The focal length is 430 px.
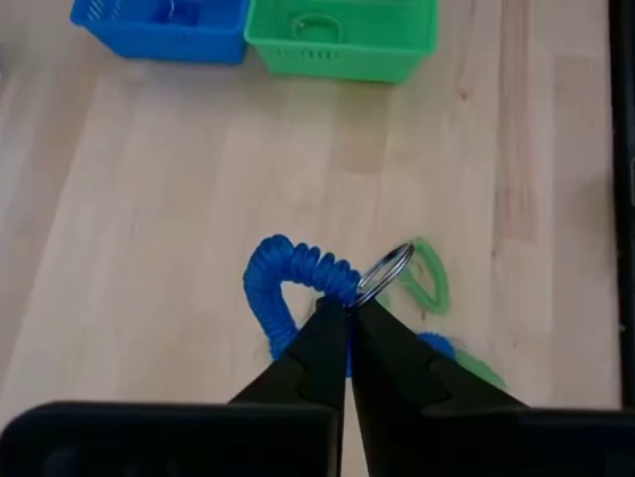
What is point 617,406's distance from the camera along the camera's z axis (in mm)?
325

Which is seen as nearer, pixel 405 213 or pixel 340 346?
pixel 340 346

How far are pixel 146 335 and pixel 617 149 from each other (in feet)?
1.393

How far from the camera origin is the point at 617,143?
37.9 centimetres

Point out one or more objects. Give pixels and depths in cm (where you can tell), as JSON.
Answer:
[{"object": "metal split ring", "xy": [385, 270]}, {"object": "blue spring keychain", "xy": [278, 270], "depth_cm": 11.9}]

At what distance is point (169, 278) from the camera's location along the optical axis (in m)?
0.350

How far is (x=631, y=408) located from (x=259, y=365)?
27.4 cm

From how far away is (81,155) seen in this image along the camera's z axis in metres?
0.381

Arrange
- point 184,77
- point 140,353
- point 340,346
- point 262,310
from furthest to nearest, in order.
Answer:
point 184,77, point 140,353, point 262,310, point 340,346

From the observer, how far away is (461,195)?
367 mm

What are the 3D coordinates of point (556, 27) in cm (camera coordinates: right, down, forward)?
(22.0, -19.5, 40.9)

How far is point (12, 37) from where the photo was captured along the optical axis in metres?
0.418

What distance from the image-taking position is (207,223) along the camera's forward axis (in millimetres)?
362

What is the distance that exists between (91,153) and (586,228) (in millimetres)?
433

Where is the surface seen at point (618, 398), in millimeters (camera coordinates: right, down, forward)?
(222, 118, 327)

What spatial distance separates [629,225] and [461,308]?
149 mm

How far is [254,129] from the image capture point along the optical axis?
0.385m

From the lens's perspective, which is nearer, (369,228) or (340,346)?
(340,346)
